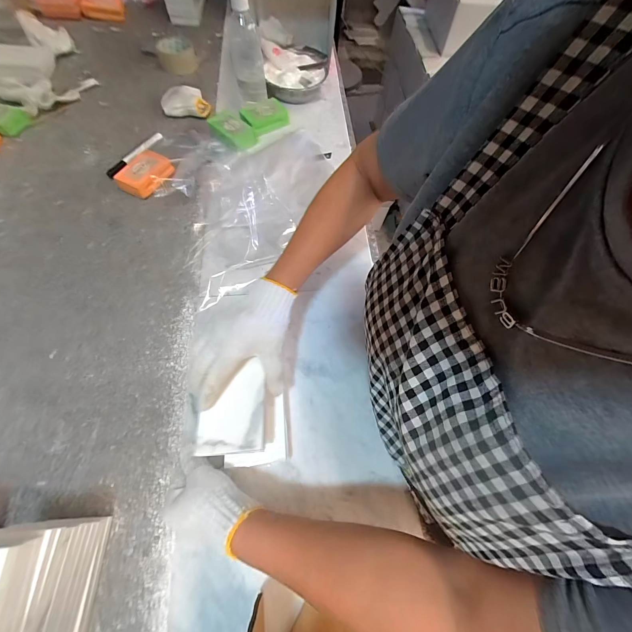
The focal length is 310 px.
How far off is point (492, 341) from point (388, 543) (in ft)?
0.670

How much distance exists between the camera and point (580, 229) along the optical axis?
13.9 cm

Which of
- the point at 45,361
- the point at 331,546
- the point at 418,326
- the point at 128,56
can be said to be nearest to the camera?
the point at 418,326

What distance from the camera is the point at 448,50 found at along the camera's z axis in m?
1.165

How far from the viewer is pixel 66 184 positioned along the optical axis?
0.641m

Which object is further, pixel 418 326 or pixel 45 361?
pixel 45 361

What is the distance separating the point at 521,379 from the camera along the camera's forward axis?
0.162m

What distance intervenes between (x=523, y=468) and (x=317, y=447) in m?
0.322

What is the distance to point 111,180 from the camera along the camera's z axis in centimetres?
63.3

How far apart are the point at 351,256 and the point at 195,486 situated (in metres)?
0.415

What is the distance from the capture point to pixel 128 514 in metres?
0.411

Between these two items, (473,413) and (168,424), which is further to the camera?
(168,424)

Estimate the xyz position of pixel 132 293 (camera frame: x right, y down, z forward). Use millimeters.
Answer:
(-311, -40, 544)

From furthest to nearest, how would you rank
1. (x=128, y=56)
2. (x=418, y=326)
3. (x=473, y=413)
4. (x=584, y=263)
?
(x=128, y=56) > (x=418, y=326) > (x=473, y=413) > (x=584, y=263)

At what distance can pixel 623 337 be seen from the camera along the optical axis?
12.6 centimetres

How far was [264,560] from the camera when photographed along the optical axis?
28.9cm

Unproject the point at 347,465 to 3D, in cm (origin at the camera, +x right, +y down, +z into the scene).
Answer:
(4.6, 20.5, 42.6)

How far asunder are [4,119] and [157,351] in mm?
646

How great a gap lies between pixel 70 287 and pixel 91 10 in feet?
3.037

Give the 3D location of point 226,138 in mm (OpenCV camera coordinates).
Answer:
(-189, -384, 665)

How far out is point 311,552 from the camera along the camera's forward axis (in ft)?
0.893

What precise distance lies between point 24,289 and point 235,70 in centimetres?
62.1

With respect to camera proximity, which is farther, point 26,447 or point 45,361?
point 45,361
